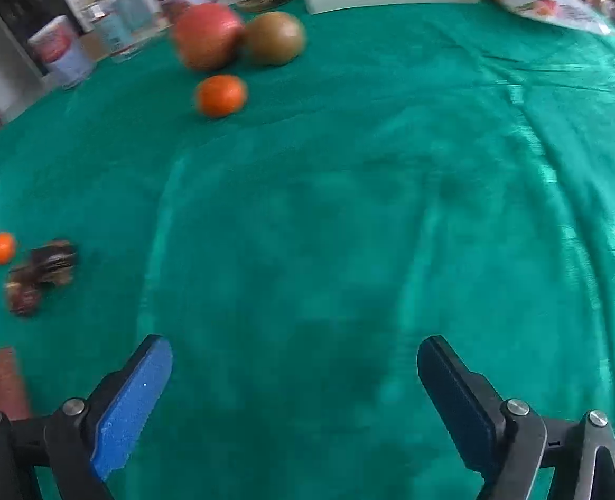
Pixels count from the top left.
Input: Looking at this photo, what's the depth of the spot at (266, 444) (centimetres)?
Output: 11.6 cm
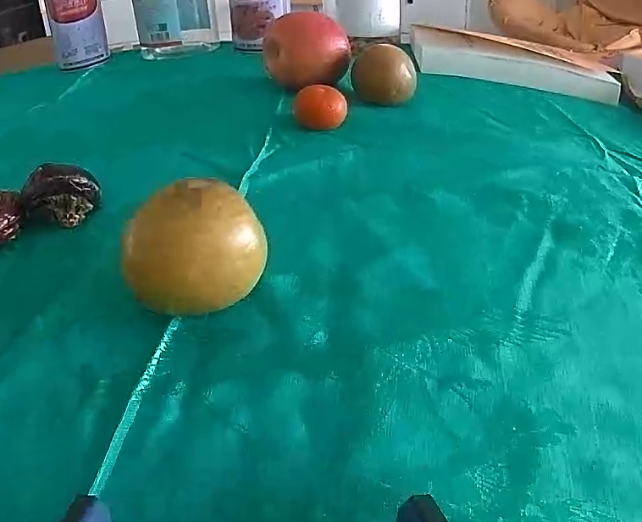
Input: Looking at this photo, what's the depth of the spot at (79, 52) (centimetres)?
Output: 53.0 cm
